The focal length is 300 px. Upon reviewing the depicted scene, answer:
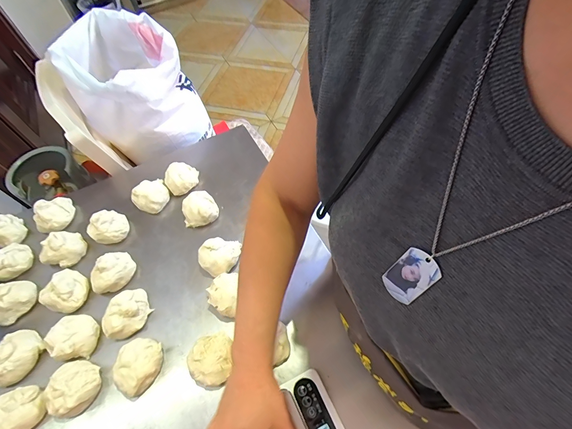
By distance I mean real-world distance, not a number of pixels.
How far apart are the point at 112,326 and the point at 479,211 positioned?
534 millimetres

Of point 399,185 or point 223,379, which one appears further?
point 223,379

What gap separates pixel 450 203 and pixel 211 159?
23.83 inches

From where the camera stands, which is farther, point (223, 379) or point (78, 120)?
point (78, 120)

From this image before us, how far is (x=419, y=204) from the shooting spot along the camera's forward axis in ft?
0.667

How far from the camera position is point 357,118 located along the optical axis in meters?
0.228

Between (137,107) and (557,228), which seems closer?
(557,228)

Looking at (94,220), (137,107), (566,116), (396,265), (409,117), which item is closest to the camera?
(566,116)

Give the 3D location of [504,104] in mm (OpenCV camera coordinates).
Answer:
(106, -54, 147)

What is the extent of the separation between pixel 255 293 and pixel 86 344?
32.8 cm

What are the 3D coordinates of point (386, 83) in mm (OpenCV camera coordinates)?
(66, -87, 200)

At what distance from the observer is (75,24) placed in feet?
2.519

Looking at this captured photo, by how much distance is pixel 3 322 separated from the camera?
523 mm

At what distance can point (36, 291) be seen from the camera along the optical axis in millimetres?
546

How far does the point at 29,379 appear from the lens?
48.8cm

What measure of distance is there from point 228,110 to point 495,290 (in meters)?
1.976

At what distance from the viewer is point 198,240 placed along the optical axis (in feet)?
2.004

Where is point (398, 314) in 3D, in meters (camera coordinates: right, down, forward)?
(0.087, 0.078, 0.235)

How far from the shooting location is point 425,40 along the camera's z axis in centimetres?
17.4

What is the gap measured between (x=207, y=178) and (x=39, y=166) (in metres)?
0.593

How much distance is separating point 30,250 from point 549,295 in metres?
0.770

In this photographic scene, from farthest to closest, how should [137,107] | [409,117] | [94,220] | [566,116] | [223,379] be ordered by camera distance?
[137,107] → [94,220] → [223,379] → [409,117] → [566,116]

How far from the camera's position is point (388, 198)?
212mm
